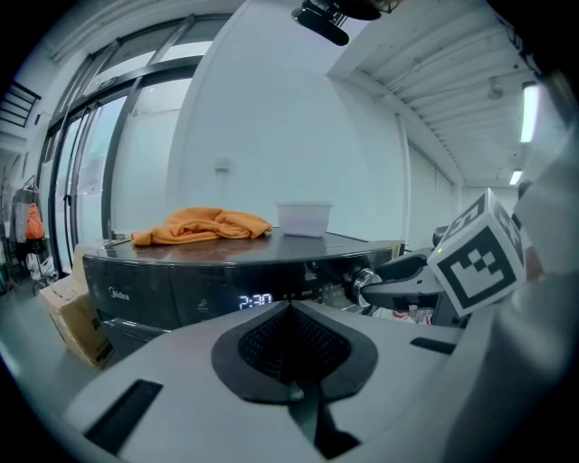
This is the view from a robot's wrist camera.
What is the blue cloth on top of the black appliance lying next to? The cloth is orange, not blue, and it lies next to a whitish plastic container.
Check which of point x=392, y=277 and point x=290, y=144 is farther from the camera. point x=290, y=144
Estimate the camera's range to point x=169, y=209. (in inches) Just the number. 27.8
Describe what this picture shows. A wide-angle view of a bright room shows a black Midea appliance with a cloth and a plastic container on top, and a gripper with a patterned marker cube reaching toward its front.
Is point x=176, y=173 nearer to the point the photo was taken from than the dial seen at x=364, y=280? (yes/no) no
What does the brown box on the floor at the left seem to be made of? Cardboard
